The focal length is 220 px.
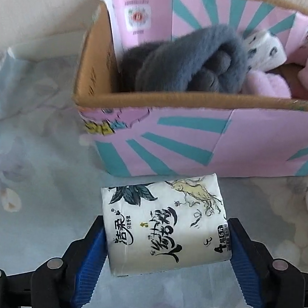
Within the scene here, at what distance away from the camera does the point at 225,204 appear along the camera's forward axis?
0.636ft

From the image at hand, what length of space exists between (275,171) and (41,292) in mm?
209

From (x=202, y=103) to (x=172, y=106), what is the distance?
0.016m

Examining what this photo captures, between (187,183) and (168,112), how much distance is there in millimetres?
40

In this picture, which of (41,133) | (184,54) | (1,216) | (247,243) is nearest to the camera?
(247,243)

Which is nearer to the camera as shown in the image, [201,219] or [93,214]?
[201,219]

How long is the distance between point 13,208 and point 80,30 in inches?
8.97

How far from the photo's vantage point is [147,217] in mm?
109

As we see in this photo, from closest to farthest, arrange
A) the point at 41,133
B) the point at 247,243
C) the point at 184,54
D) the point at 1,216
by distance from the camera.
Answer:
the point at 247,243 → the point at 184,54 → the point at 1,216 → the point at 41,133

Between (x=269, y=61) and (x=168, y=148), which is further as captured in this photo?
(x=269, y=61)

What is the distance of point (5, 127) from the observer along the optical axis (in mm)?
239

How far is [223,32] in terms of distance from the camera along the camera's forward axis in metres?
0.153

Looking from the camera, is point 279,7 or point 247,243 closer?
point 247,243

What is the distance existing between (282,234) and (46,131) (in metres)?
0.274

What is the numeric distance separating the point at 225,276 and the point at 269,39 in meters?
0.263

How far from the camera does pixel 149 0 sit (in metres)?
0.199

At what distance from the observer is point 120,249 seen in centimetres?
10.3

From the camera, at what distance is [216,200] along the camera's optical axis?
11.1cm

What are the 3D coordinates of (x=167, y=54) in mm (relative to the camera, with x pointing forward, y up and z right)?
(157, 76, 9)

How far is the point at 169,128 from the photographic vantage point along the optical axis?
13.6 centimetres

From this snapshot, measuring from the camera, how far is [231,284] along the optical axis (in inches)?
6.33

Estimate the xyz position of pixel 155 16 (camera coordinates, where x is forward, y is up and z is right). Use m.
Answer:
(0.216, 0.155, 0.000)

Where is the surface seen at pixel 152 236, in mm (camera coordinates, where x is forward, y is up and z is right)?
(104, -41, -1)
